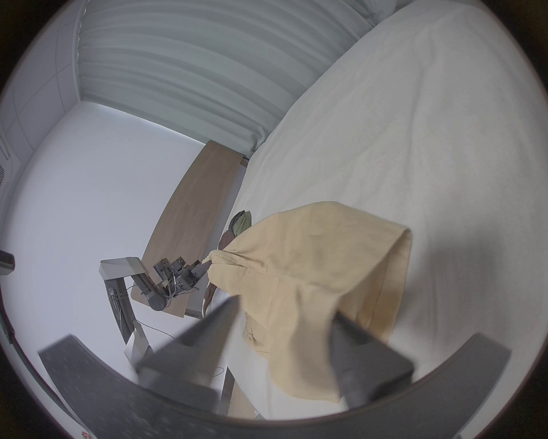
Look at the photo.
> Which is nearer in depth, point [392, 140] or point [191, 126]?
Point [392, 140].
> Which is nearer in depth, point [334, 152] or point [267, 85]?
Point [334, 152].
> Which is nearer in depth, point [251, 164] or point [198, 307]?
Point [198, 307].
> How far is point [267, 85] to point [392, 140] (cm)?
109 cm.
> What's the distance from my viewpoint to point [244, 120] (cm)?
111 cm.
